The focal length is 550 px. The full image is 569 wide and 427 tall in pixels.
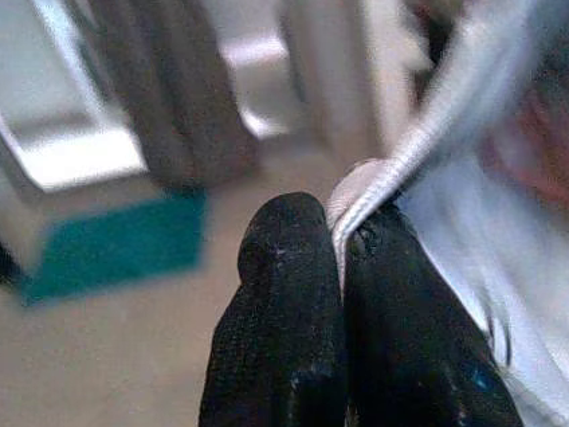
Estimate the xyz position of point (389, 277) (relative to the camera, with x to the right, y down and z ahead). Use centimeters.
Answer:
(1.3, 0.8, 7.0)

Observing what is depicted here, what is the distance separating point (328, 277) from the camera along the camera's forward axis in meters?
0.073

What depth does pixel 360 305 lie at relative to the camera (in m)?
0.070

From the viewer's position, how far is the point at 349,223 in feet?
0.266

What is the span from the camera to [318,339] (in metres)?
0.064

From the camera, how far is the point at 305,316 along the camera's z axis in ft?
0.219

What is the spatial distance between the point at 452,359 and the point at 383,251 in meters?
0.017

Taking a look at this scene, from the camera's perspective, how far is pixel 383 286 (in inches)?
2.74

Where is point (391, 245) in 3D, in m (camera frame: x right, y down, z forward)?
(0.014, 0.004, 0.073)

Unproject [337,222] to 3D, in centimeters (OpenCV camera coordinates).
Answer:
(0.8, 0.1, 8.4)

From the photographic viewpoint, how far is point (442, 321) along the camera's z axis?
0.064 meters

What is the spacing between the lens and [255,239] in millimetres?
84

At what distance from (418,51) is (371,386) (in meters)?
0.964

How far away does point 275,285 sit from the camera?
0.071 meters
